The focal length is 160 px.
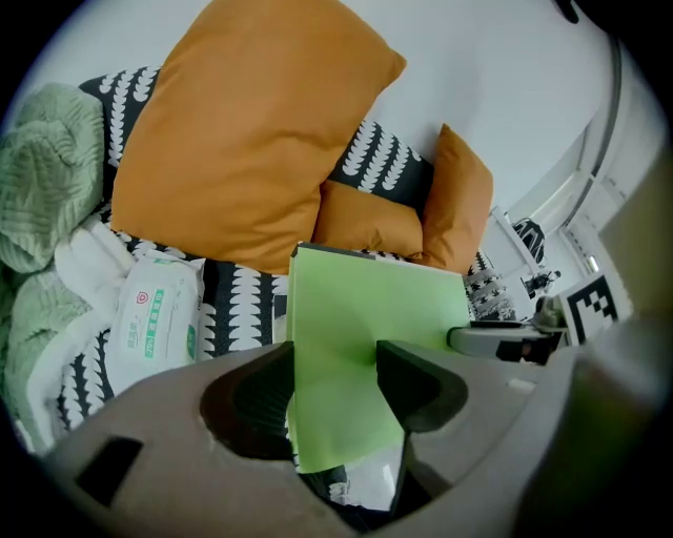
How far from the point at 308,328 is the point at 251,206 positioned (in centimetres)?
16.7

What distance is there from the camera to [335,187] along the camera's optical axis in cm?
34.7

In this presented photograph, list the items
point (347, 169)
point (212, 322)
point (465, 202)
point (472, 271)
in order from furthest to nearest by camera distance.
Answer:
point (472, 271) > point (465, 202) > point (347, 169) > point (212, 322)

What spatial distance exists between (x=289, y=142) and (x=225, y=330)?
26.0 cm

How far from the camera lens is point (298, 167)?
183mm

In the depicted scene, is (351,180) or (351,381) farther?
(351,180)

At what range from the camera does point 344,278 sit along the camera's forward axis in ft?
0.335

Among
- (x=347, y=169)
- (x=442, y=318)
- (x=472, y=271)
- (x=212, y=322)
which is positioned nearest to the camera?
(x=442, y=318)

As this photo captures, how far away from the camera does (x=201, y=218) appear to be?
15.9 centimetres

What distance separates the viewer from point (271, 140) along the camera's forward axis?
0.144m

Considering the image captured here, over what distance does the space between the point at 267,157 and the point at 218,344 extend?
0.247m

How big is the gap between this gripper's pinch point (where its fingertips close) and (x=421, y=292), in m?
0.069

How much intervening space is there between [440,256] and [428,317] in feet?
1.483

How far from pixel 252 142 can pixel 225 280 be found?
0.203m

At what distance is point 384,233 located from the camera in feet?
1.250

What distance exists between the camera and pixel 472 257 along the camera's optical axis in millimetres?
563

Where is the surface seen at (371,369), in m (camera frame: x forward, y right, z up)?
(0.094, 0.023, -0.070)

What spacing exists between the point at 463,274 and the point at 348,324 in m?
0.753

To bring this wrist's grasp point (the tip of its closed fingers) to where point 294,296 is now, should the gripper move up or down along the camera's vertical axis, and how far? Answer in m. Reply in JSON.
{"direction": "up", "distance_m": 0.034}

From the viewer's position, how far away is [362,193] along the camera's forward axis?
37.2cm

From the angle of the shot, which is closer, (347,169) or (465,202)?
(347,169)

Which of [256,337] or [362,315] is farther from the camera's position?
[256,337]

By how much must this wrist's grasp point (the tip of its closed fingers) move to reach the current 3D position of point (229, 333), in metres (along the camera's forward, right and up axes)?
(0.079, -0.158, -0.044)

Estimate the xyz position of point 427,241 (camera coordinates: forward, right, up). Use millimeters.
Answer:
(477, 297, 77)

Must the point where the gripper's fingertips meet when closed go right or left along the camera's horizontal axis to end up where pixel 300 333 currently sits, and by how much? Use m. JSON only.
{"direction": "left", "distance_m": 0.029}

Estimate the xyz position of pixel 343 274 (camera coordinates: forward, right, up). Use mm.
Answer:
(103, 4, -7)

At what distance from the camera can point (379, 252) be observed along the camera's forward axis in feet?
1.570
